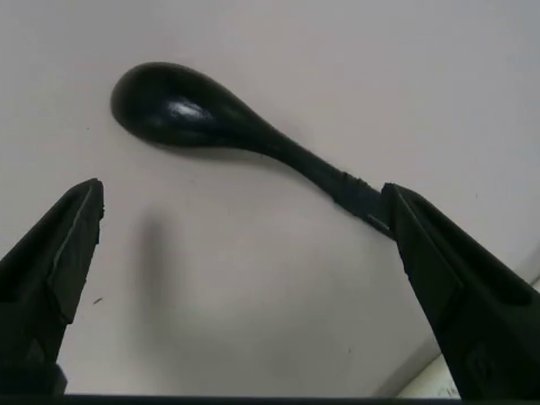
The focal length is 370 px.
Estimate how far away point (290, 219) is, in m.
0.181
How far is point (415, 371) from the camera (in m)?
0.175
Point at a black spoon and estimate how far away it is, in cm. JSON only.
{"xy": [174, 107], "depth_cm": 16.5}
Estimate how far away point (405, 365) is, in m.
0.175
